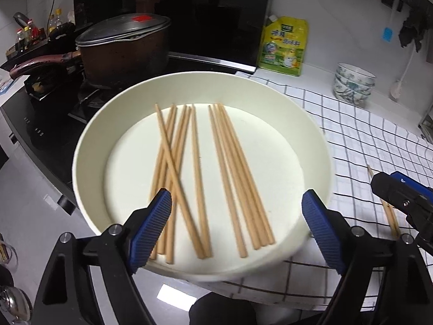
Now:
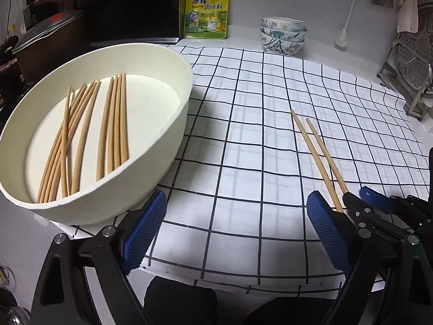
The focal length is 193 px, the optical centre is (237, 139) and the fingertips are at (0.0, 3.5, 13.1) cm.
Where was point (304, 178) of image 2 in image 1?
[378, 225]
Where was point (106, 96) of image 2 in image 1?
[210, 128]
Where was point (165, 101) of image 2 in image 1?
[280, 151]
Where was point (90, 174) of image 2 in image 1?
[220, 219]
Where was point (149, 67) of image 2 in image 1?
[256, 106]
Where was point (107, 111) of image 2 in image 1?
[221, 149]
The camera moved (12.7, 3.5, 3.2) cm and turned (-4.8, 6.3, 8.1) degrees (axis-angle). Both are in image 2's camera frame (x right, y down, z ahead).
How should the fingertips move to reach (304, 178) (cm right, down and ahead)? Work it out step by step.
In image 1: (378, 225)
Lens distortion: too large to triangulate
Estimated depth ~ 21.5 cm
Right of the camera ~ 7.9 cm
Down from the camera ~ 4.6 cm
Offset = (right, down, depth) - fingertips = (7.9, 4.6, 21.5) - (0.0, 3.5, 13.1) = (7.9, 1.1, 8.4) cm
Between the fingers? no
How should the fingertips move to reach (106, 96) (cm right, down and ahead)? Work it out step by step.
In image 1: (210, 128)
Lens distortion: too large to triangulate
Estimated depth ~ 24.3 cm
Right of the camera ~ -20.3 cm
Down from the camera ~ -6.7 cm
Offset = (right, down, depth) - fingertips = (-20.3, -6.7, 24.3) - (0.0, 3.5, 13.1) = (-20.3, -10.2, 11.2) cm
Between the fingers? no
